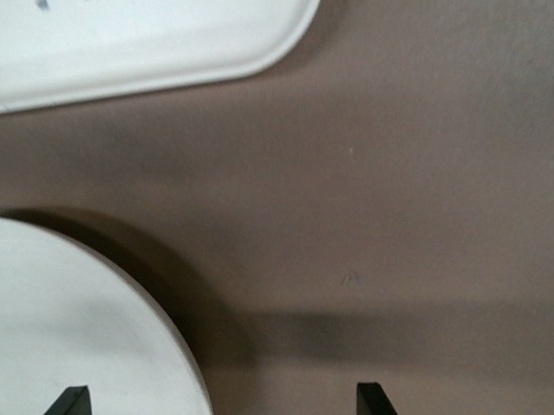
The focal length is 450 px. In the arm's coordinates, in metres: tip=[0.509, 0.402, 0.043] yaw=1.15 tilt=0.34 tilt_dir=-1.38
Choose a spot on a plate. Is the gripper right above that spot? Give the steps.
Plate: at (1, 313)
Going straight down, the gripper lands at: (254, 335)
Error right in the image ≈ -0.134 m
Error up in the image ≈ -0.004 m
Image right, in the arm's axes = (cos(yaw), sin(yaw)) = (cos(1.15), sin(1.15)) = (0.408, 0.913)
Image up, in the arm's axes = (-sin(yaw), cos(yaw)) = (-0.913, 0.408)
Move = error right × image right + error up × image up = -0.134 × (0.408, 0.913) + (-0.004) × (-0.913, 0.408) = (-0.051, -0.124) m
Target = tip + move = (0.509, 0.402) + (-0.051, -0.124) = (0.458, 0.278) m
Distance to move = √((-0.051)² + (-0.124)²) = 0.134 m
Lined up (within 0.02 m)? 0.134 ≥ 0.02, so no
